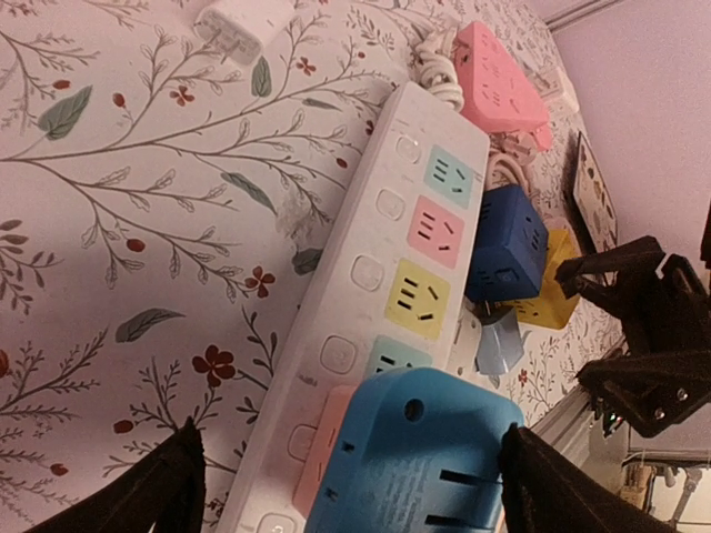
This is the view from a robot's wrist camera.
Q1. If the photo were rotated a quarter turn clockwise, would the yellow cube at pixel <549, 310> end up nearer the bottom or top?
A1. bottom

Q2. Hauling the yellow cube at pixel <549, 310> over to the white power strip, which side of the yellow cube at pixel <549, 310> is the trailing side, right or left?
A2. right

Q3. Which direction should the blue block at pixel <507, 267> be nudged, left or right, to bring it sideways toward the white power strip in the picture?
A3. left

Q4. Is the gripper's left side, from the camera's view, the side facing the blue block at pixel <507, 267>?
A4. no

